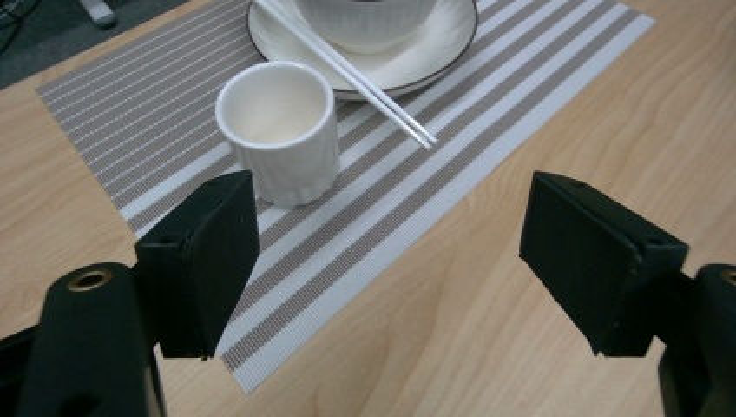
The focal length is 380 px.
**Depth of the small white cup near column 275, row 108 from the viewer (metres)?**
Roughly 0.238 metres

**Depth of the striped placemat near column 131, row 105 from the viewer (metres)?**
Roughly 0.297 metres

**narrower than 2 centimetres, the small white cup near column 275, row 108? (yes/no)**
No

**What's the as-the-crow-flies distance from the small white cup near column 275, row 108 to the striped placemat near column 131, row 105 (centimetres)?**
Roughly 14.3 centimetres

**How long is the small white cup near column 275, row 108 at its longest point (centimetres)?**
Roughly 8.5 centimetres

